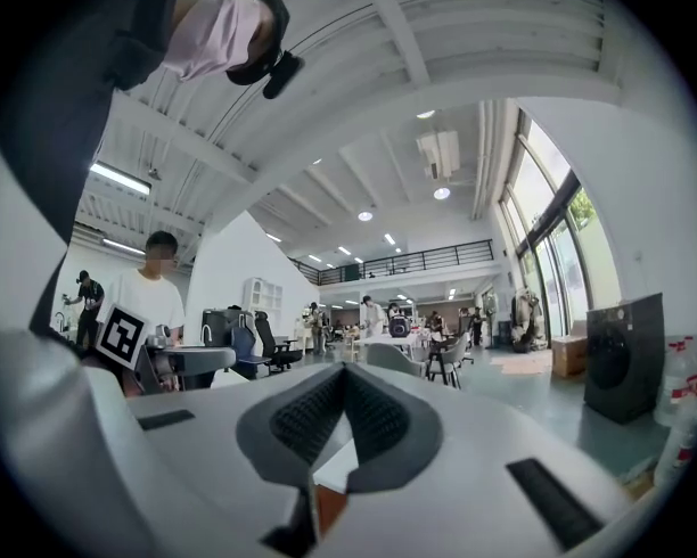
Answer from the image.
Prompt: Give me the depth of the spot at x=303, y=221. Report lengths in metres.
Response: 7.97 metres

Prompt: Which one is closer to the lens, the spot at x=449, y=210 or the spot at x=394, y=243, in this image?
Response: the spot at x=449, y=210

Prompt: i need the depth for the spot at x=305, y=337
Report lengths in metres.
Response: 4.96 metres

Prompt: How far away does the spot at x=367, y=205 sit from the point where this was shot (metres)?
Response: 7.33 metres

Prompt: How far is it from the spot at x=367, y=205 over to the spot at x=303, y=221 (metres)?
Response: 3.15 metres

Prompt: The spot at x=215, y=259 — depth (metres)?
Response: 2.82 metres

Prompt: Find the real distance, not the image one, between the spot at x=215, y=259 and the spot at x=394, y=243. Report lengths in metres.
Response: 7.04 metres

